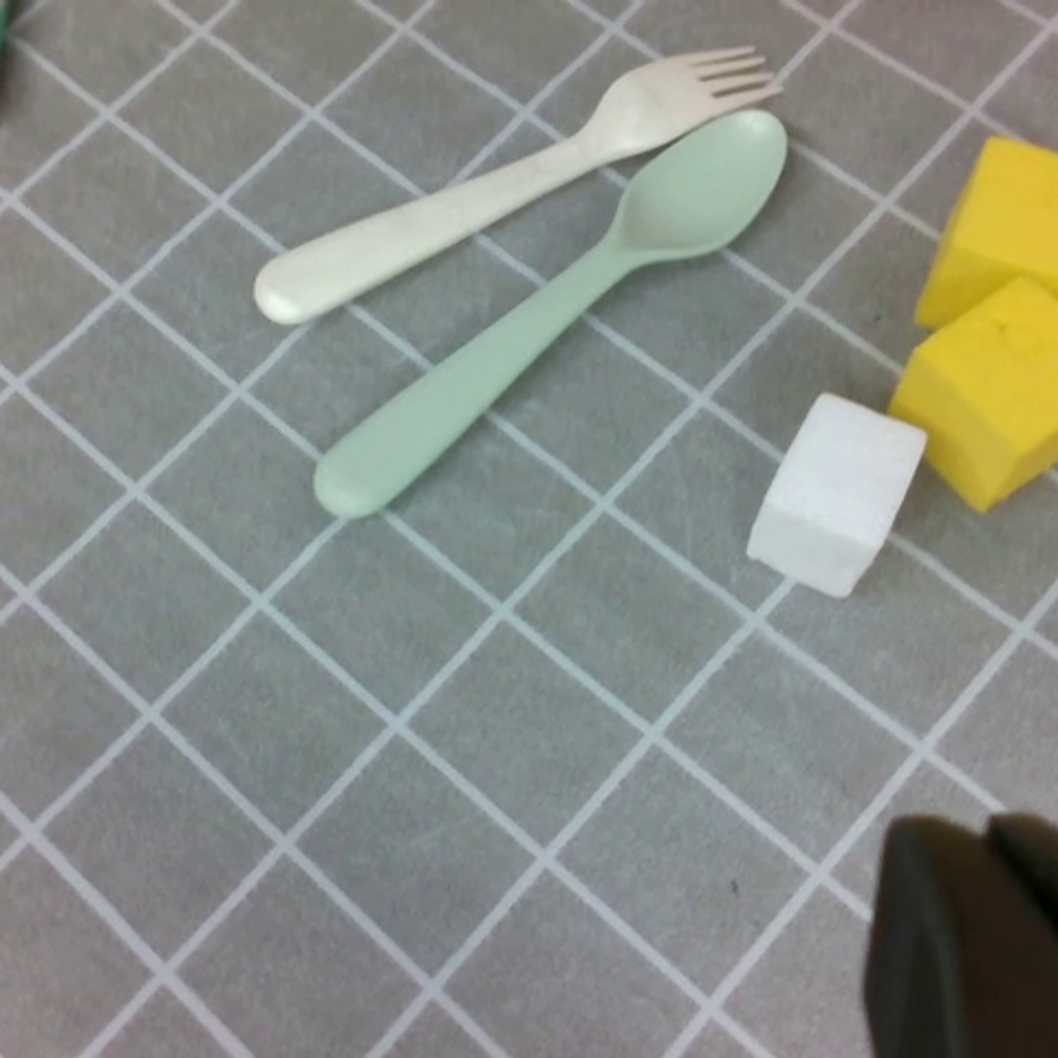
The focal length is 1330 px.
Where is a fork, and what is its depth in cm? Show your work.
Pixel: (660, 100)
Endpoints: (257, 299), (759, 55)
Size in pixels = √((759 - 257)² + (299 - 55)²) = 558 px
Physical size ≈ 16.2 cm
Depth = focal length × physical size / size in pixels = 1330 × 16.2 / 558 = 38.6 cm
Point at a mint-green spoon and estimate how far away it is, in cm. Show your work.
Pixel: (704, 188)
Endpoints: (315, 488), (783, 131)
Size in pixels = √((783 - 315)² + (488 - 131)²) = 589 px
Physical size ≈ 16.1 cm
Depth = focal length × physical size / size in pixels = 1330 × 16.1 / 589 = 36.4 cm
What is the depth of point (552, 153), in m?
0.379
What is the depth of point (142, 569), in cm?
34.9
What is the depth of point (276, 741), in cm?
33.1
